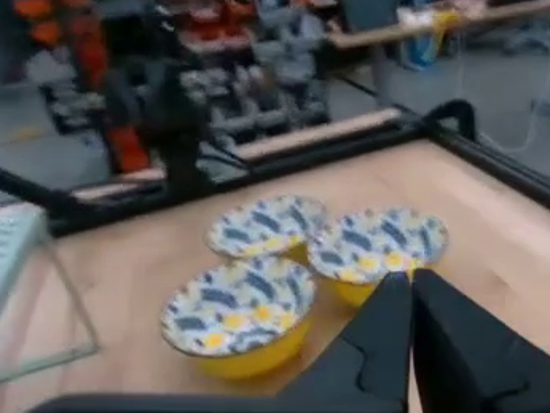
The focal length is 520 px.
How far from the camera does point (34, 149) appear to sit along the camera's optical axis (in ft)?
12.017

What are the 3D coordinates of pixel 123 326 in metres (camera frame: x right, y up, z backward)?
(-0.142, -0.114, -0.523)

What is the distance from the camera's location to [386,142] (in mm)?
794

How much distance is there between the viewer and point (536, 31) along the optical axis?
456.9 centimetres

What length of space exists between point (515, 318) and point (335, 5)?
2521 mm

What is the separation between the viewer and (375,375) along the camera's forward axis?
0.062m

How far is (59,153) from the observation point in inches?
137.49

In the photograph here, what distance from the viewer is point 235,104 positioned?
2647 millimetres

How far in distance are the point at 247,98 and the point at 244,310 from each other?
2.264 m

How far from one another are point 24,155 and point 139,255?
3293mm

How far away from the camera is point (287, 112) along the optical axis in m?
2.682

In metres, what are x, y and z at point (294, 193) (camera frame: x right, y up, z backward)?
(0.029, 0.018, -0.717)

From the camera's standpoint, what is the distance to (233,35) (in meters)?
2.522

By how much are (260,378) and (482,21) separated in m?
2.530

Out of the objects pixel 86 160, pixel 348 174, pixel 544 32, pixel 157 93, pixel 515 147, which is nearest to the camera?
pixel 157 93

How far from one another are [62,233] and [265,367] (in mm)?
473

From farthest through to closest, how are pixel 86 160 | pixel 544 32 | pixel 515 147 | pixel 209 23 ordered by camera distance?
pixel 544 32, pixel 86 160, pixel 515 147, pixel 209 23

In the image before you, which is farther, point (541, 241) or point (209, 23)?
point (209, 23)

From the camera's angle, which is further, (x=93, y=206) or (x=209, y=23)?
(x=209, y=23)

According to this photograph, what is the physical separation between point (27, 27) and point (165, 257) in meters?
2.458

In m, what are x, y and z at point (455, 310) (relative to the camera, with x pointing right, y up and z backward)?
(0.029, -0.017, -0.080)

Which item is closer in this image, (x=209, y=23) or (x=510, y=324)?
(x=510, y=324)

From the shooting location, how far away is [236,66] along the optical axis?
8.413ft
